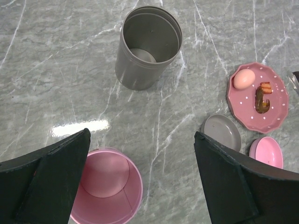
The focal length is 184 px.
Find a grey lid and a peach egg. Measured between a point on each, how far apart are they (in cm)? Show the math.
Grey lid: pixel (220, 133), depth: about 47.0 cm
Peach egg: pixel (244, 78), depth: about 46.4 cm
Difference across the image: about 15.2 cm
Depth difference = 47.0 - 46.4 = 0.6 cm
Straight-line distance = sqrt(difference across the image^2 + depth difference^2) = sqrt(15.2^2 + 0.6^2) = 15.2 cm
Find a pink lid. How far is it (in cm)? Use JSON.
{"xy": [266, 152], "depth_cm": 49.1}
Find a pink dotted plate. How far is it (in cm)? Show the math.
Position in the image: (247, 114)
Opposite edges: (233, 73), (282, 122)
Size in the image = sqrt((282 - 233)^2 + (122 - 73)^2) = 69 px
Real size: about 19.4 cm
Distance from the camera = focal length * real size / size in the image = 184 * 19.4 / 69 = 51.7 cm
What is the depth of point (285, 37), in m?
0.58
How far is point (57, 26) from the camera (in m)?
0.42
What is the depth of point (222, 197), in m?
0.09
